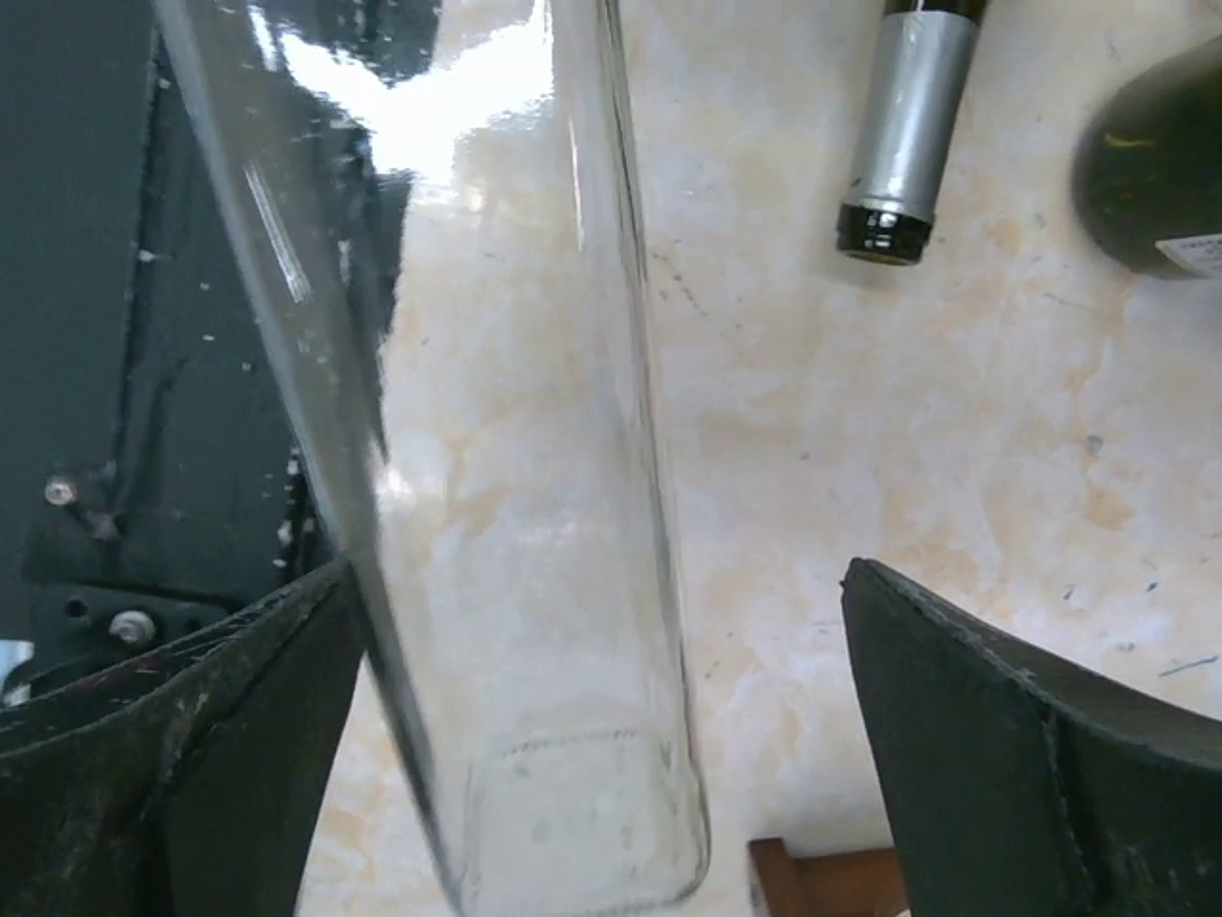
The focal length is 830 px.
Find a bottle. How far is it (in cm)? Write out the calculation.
Pixel: (900, 128)
Edges: (865, 115), (950, 136)
Apparent size = √((950 − 865)² + (136 − 115)²) = 88 px
True size ≈ 2.5 cm
Depth = focal length × true size ÷ apparent size = 830 × 2.5 ÷ 88 = 23.6 cm
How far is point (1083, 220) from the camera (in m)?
0.29
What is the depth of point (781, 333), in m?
0.29
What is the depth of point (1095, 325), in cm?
30.1
